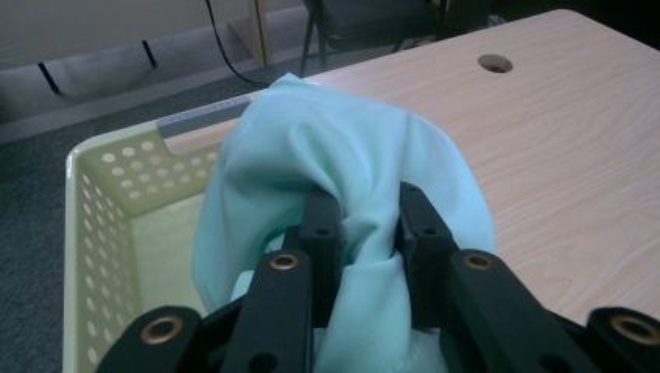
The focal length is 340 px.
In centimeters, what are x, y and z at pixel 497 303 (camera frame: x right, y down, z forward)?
(2.9, 2.0, 5.8)

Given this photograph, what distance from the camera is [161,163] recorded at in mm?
294

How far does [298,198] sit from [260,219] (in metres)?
0.02

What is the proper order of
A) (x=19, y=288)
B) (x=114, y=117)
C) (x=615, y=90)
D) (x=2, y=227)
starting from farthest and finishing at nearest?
(x=114, y=117) → (x=2, y=227) → (x=19, y=288) → (x=615, y=90)

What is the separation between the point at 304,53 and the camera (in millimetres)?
1304

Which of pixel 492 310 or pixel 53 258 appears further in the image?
pixel 53 258

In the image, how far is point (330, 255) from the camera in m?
0.08

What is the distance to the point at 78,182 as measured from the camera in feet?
0.79

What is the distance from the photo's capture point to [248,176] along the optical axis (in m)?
0.10

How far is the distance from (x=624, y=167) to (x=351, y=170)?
41.0 cm

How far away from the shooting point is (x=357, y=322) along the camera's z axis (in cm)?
7.0

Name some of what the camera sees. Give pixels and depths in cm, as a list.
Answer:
- cloth (343,146): 10.1 cm
- basket (109,193): 28.6 cm

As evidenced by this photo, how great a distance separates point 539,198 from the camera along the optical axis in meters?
0.34

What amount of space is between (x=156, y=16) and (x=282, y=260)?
1.54 meters

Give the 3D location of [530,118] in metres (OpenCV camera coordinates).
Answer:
(0.243, -0.083, 0.409)

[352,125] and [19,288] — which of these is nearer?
[352,125]

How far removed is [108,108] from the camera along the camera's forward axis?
1.39 meters

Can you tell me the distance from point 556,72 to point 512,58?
6.1 centimetres
